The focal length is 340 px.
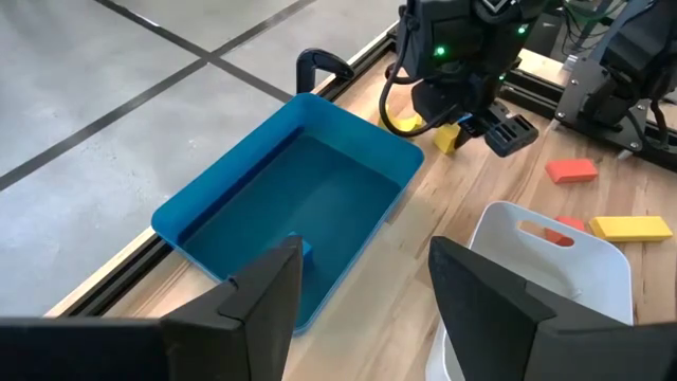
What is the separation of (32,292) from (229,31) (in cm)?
173.0

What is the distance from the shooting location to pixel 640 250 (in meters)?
0.426

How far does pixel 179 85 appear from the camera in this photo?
5.897 ft

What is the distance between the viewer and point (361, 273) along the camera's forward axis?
379 mm

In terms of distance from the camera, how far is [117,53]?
192.5 cm

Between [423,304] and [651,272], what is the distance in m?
0.290

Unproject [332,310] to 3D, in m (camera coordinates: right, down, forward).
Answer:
(-0.008, 0.120, 0.353)

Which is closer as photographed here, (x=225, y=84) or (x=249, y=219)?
(x=249, y=219)

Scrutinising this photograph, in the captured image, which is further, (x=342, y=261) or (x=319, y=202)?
(x=319, y=202)

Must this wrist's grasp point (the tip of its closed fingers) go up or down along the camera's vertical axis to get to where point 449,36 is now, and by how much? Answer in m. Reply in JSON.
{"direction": "up", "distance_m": 0.158}

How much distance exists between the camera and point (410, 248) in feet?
1.317

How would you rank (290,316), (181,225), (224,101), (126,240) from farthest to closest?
(224,101)
(126,240)
(181,225)
(290,316)

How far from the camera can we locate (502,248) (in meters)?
0.389

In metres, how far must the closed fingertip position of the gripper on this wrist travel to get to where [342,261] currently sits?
0.280

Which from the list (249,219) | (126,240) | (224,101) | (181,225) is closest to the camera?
(181,225)

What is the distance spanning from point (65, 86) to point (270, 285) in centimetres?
223.6

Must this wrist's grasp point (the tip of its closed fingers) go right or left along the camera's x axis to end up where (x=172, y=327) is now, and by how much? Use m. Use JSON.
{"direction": "left", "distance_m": 0.029}

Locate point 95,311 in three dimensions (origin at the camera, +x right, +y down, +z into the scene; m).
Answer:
(-0.237, 0.114, 0.328)

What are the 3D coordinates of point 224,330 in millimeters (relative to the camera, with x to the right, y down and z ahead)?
(-18, 21, 52)

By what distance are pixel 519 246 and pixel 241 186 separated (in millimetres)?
333

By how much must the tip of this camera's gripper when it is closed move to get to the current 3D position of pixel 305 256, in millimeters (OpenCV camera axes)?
(-48, 48, 256)

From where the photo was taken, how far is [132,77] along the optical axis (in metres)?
1.811

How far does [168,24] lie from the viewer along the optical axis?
2143 mm

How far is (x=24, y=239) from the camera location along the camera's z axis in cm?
122.4

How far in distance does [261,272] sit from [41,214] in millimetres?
1649

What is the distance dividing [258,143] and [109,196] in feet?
4.095

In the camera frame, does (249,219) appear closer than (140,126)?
Yes
